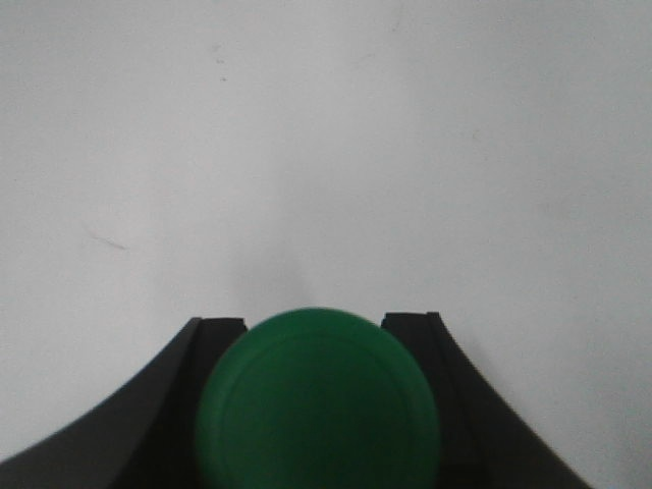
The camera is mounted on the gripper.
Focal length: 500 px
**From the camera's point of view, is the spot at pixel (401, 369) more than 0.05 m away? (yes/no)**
yes

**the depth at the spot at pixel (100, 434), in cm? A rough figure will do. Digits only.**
7

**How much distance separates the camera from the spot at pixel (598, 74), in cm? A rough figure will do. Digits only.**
18

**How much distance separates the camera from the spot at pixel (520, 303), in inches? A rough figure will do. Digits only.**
6

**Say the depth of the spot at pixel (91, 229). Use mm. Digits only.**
173

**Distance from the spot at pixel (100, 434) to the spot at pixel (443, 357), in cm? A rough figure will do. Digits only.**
6

